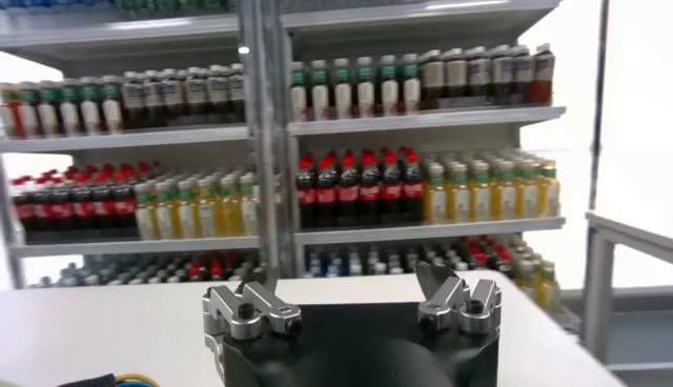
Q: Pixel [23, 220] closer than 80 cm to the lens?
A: No.
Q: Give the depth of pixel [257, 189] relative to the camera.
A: 103.7 cm.
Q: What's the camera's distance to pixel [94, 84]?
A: 115.0 cm.
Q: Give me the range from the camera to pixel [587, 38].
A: 138.3 cm.
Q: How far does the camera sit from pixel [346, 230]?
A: 113.0 cm.
